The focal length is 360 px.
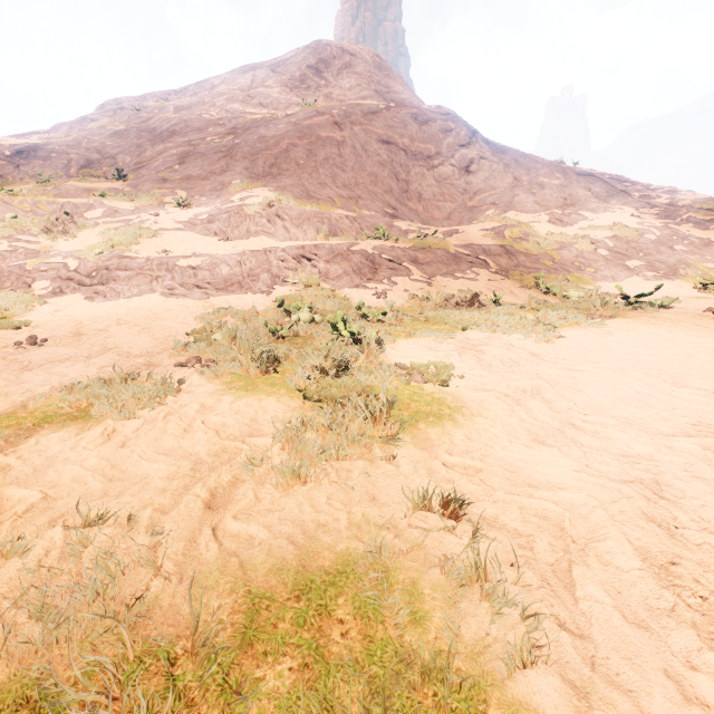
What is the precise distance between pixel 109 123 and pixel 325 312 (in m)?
32.4

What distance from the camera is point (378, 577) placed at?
152 cm

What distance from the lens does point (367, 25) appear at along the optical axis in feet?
236

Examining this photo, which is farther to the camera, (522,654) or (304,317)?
(304,317)

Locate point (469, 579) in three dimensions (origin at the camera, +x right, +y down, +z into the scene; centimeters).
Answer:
(47, 92, 148)

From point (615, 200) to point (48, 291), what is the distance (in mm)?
25181

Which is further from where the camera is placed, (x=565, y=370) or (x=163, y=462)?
(x=565, y=370)

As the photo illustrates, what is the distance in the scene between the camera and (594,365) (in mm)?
4281

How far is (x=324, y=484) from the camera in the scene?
2141 mm

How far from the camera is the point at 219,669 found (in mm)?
1180

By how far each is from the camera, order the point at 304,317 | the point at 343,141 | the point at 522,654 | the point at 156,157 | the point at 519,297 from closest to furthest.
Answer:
the point at 522,654 → the point at 304,317 → the point at 519,297 → the point at 343,141 → the point at 156,157

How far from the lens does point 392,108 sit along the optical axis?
68.1ft

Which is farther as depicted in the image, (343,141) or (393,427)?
(343,141)

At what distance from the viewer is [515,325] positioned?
268 inches

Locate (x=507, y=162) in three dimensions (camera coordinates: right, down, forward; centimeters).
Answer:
(877, -1137, 2086)

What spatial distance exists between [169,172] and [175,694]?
2079 cm

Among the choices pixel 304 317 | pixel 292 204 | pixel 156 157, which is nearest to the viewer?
pixel 304 317

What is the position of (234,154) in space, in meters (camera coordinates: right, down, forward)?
(-5.89, -9.77, 17.22)

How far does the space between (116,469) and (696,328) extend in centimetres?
861

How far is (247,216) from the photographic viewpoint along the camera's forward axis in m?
12.7

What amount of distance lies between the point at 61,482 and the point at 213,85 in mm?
41676

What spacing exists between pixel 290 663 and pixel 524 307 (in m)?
8.91

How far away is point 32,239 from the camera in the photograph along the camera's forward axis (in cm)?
1115
